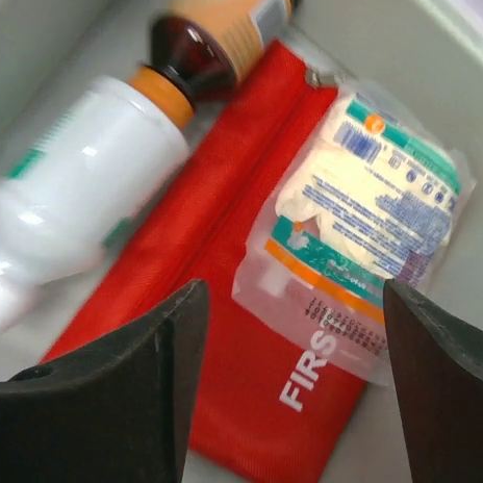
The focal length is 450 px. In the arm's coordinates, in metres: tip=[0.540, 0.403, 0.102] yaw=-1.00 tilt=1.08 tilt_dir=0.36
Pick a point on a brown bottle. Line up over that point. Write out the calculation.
Brown bottle: pixel (223, 20)
Where the gripper would land: (246, 292)
Offset right in the picture ≈ -0.020 m
Offset up in the picture ≈ 0.111 m
Picture right, in the arm's axes = (cos(yaw), sin(yaw)) = (cos(-1.00), sin(-1.00)) = (0.540, -0.841)
Picture up, in the arm's axes = (-sin(yaw), cos(yaw)) = (0.841, 0.540)
Move = offset right × picture right + offset up × picture up = -0.020 × (0.540, -0.841) + 0.111 × (0.841, 0.540) = (0.083, 0.077) m
New position = tip + move = (0.540, 0.403) + (0.083, 0.077) = (0.623, 0.480) m
Length of the move = √(0.083² + 0.077²) = 0.113 m
Lined up already (within 0.02 m)? 0.113 ≥ 0.02, so no
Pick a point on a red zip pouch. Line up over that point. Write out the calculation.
Red zip pouch: pixel (269, 440)
Where the gripper would land: (246, 292)
Offset right in the picture ≈ 0.012 m
Offset up in the picture ≈ -0.066 m
Picture right, in the arm's axes = (cos(yaw), sin(yaw)) = (cos(-1.00), sin(-1.00)) = (0.540, -0.841)
Picture up, in the arm's axes = (-sin(yaw), cos(yaw)) = (0.841, 0.540)
Move = offset right × picture right + offset up × picture up = 0.012 × (0.540, -0.841) + (-0.066) × (0.841, 0.540) = (-0.049, -0.046) m
New position = tip + move = (0.540, 0.403) + (-0.049, -0.046) = (0.491, 0.357) m
Length of the move = √((-0.049)² + (-0.046)²) = 0.067 m
Lined up already (within 0.02 m)? 0.067 ≥ 0.02, so no
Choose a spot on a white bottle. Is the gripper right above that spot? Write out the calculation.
White bottle: pixel (92, 173)
Where the gripper would land: (246, 292)
Offset right in the picture ≈ -0.066 m
Offset up in the picture ≈ 0.041 m
Picture right, in the arm's axes = (cos(yaw), sin(yaw)) = (cos(-1.00), sin(-1.00)) = (0.540, -0.841)
Picture up, in the arm's axes = (-sin(yaw), cos(yaw)) = (0.841, 0.540)
Move = offset right × picture right + offset up × picture up = -0.066 × (0.540, -0.841) + 0.041 × (0.841, 0.540) = (-0.001, 0.078) m
New position = tip + move = (0.540, 0.403) + (-0.001, 0.078) = (0.539, 0.481) m
Length of the move = √((-0.001)² + 0.078²) = 0.078 m
Lined up (within 0.02 m)? 0.078 ≥ 0.02, so no
